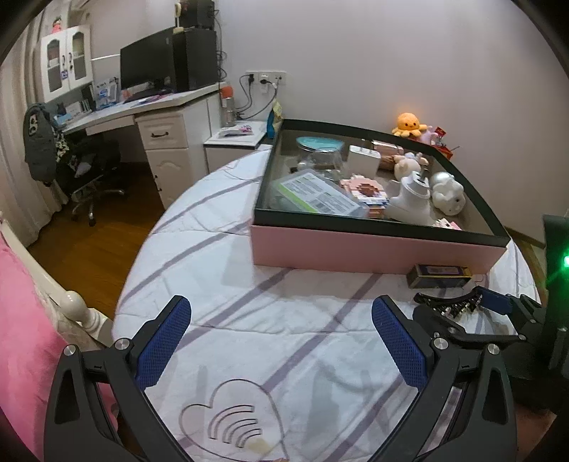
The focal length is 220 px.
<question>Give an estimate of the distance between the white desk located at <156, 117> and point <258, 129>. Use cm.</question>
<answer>58.5 centimeters</answer>
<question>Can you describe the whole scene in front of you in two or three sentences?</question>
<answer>A pink bin with a dark rim sits on a table with a white, striped cover, and it is filled with assorted packages, containers and small plush toys. Black robotic hardware is visible in the foreground and at the right. Behind the table is a room with a white desk, a computer monitor, an office chair and a wooden floor.</answer>
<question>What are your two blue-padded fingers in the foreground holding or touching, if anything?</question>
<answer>They are spread open and not holding anything.</answer>
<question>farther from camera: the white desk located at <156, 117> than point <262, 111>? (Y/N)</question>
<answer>N</answer>
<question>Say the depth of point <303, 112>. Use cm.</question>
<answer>120.3 centimeters</answer>
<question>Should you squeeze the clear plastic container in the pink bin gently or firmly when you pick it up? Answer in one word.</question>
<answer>Gently</answer>
